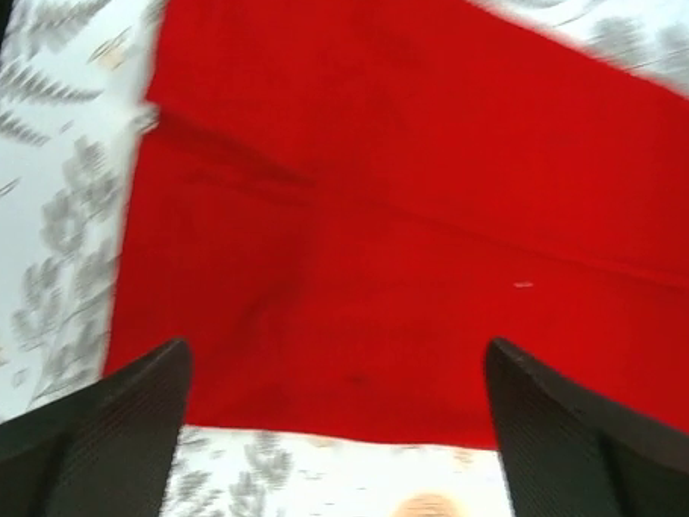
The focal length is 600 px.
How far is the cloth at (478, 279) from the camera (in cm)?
29.6
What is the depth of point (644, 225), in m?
0.32
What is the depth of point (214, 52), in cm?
24.8
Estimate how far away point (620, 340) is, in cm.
32.0
